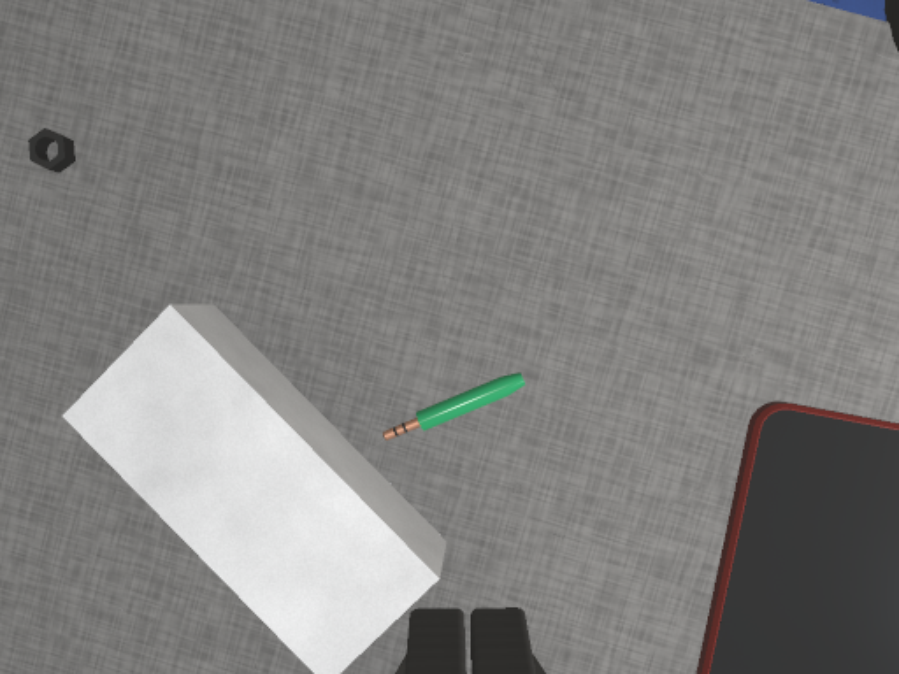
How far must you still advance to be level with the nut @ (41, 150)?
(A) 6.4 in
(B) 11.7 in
A
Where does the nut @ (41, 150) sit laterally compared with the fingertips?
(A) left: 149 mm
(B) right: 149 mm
A
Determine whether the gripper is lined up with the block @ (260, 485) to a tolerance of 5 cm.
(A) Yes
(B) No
B
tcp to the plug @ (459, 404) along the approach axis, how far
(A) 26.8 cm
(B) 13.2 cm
B
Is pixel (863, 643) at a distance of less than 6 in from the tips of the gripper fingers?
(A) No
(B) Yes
A
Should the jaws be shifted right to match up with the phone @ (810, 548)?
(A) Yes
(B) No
A
